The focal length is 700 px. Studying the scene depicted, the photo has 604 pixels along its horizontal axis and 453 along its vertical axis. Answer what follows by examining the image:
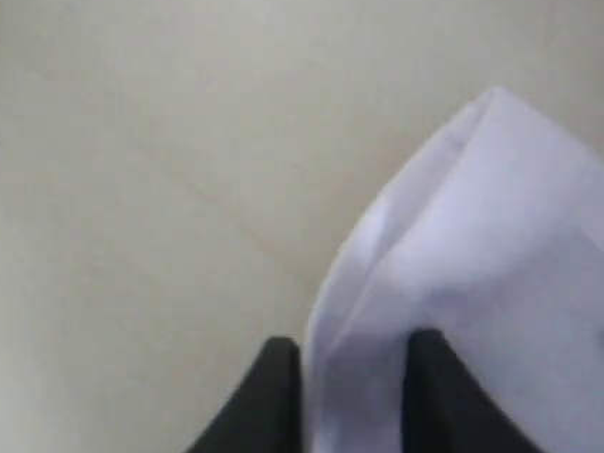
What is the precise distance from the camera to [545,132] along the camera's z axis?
0.115 metres

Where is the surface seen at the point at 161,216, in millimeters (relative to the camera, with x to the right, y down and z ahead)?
(-28, -2, 142)

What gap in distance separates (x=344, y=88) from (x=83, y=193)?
5.9 centimetres

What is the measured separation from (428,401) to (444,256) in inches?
1.36

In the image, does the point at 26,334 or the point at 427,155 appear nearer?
the point at 427,155

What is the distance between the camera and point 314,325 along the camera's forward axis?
13.1 cm

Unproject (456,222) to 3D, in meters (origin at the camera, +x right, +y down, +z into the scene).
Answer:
(0.027, -0.001, 0.122)

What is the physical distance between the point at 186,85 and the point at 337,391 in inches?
2.56

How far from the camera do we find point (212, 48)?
0.136m

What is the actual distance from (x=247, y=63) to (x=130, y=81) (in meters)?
0.025

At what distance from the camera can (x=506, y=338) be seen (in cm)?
12.3

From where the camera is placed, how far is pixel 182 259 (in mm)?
140

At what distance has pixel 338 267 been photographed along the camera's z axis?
0.129 metres

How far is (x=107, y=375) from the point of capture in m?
0.147

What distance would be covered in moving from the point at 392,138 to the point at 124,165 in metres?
0.055

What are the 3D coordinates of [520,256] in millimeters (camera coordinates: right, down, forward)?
(38, 5, 121)

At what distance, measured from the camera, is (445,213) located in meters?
0.123

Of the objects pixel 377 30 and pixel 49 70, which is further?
pixel 49 70

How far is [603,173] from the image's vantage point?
117mm

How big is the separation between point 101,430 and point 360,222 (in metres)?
0.069

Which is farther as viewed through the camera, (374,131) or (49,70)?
(49,70)
